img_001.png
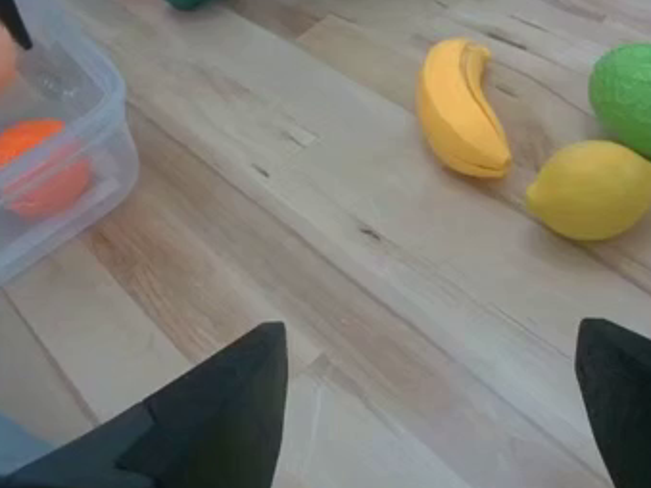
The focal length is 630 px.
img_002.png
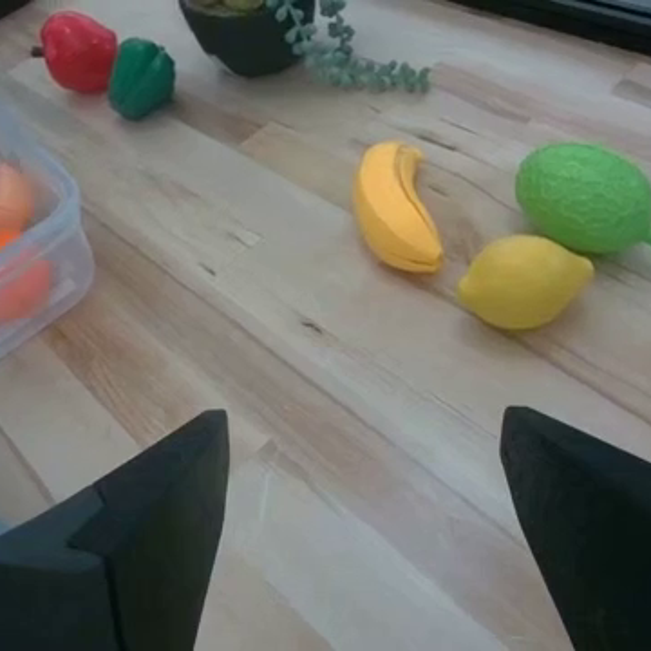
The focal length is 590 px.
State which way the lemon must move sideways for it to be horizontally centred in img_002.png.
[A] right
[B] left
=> B
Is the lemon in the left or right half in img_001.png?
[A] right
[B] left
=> A
